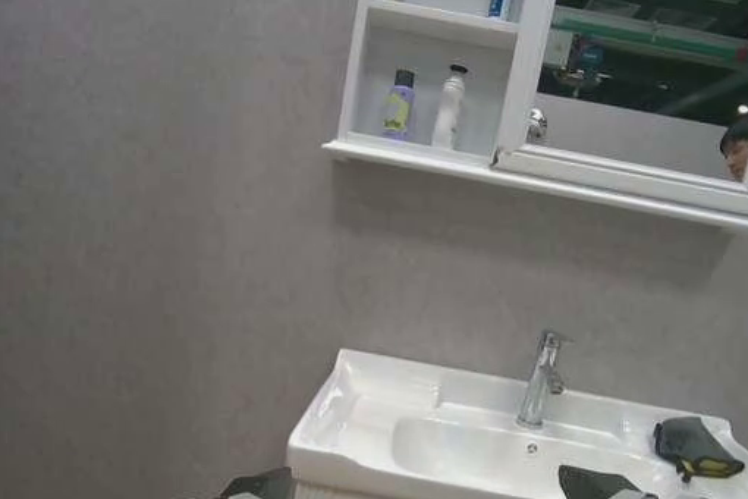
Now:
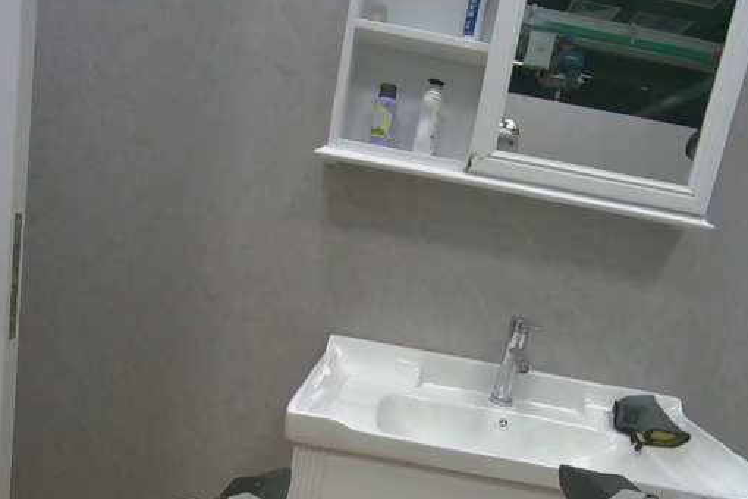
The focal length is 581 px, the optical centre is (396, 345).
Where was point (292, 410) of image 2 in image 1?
[296, 442]
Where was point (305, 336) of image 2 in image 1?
[313, 350]
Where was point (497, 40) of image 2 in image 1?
[527, 21]
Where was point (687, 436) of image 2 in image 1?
[740, 465]
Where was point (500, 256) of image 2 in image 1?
[529, 262]
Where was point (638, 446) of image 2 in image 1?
[686, 477]
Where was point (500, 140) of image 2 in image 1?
[530, 133]
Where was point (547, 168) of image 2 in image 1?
[584, 163]
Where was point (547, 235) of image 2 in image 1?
[581, 239]
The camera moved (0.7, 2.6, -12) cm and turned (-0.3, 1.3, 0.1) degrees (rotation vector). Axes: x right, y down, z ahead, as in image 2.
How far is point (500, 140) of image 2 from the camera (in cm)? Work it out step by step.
Match in image 1: (530, 133)
Lens distortion: small
Without the rotation = (530, 133) rotated by (0.3, -1.3, -0.1) degrees = (516, 130)
Shift in x = 516 - 500 = 16 px
Pixels from centre = 516 - 396 = 120 px
Depth = (focal length * move right - pixels from centre * move ahead) / shift = (581 * 0.7 - 120 * (-12)) / 16 = (406.7 - (-1440)) / 16 = 1846.7 / 16 = 115.4 cm
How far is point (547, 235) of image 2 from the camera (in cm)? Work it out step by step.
Match in image 1: (581, 239)
Lens distortion: small
Without the rotation = (581, 239) rotated by (0.3, -1.3, -0.1) degrees = (567, 236)
Shift in x = 567 - 547 = 20 px
Pixels from centre = 567 - 396 = 171 px
Depth = (focal length * move right - pixels from centre * move ahead) / shift = (581 * 0.7 - 171 * (-12)) / 20 = (406.7 - (-2052)) / 20 = 2458.7 / 20 = 122.9 cm
